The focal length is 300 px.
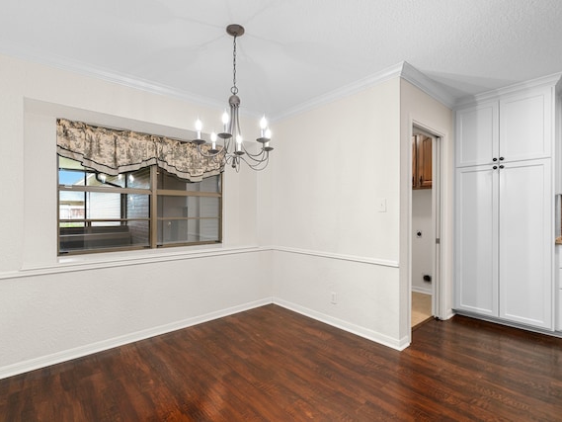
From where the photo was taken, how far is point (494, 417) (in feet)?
6.31

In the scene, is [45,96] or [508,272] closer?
[45,96]

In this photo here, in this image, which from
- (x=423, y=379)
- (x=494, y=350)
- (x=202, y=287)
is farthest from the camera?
(x=202, y=287)

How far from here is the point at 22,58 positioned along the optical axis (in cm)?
244

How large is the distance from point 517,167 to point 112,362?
4.52m

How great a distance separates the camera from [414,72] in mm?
2879

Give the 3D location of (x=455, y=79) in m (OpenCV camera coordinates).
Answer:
(1.80, -1.35, 3.05)

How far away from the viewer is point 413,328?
3321 mm

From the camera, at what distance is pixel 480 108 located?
349cm

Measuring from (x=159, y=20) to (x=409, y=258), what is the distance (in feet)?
9.77

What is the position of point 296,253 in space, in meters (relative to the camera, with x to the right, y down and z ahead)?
(0.21, 0.57, 3.95)

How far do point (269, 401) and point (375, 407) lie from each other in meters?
0.74

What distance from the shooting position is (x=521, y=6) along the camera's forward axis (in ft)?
6.42

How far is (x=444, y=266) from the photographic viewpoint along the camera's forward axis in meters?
3.60

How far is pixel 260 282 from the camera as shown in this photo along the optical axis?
13.7 feet

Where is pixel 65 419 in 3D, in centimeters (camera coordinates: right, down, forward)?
(-140, 135, 190)

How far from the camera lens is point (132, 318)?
3.04m

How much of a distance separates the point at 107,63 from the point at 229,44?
47.4 inches

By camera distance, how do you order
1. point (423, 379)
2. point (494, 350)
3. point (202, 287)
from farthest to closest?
point (202, 287) > point (494, 350) > point (423, 379)

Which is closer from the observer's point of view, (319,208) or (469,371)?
(469,371)

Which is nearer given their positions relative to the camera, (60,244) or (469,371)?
(469,371)

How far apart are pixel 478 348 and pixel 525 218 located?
1476mm

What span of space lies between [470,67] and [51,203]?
13.7ft
